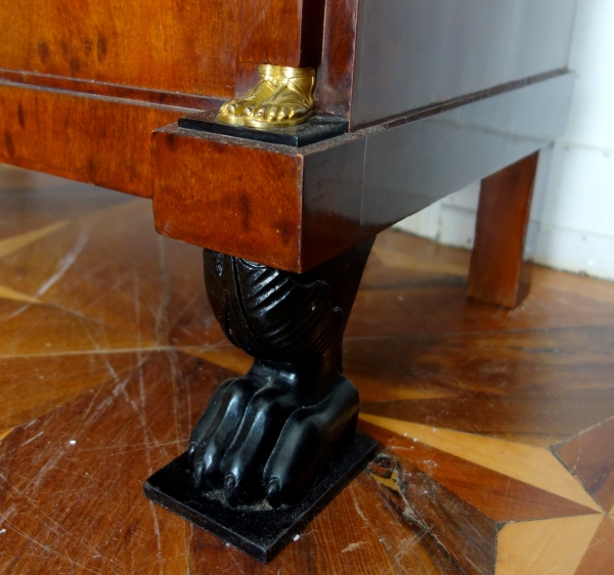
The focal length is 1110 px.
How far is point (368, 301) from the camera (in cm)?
103.8
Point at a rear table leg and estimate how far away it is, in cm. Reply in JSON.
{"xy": [503, 236], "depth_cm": 102.6}
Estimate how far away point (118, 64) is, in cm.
66.9
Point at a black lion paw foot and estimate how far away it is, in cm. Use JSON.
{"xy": [269, 439], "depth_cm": 68.3}
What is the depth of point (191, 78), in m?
0.645
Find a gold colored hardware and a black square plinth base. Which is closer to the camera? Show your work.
Gold colored hardware: pixel (273, 99), depth ≈ 59.3 cm
Black square plinth base: pixel (254, 521), depth ≈ 66.6 cm
Comparison: 59.3 < 66.6
Closer: gold colored hardware
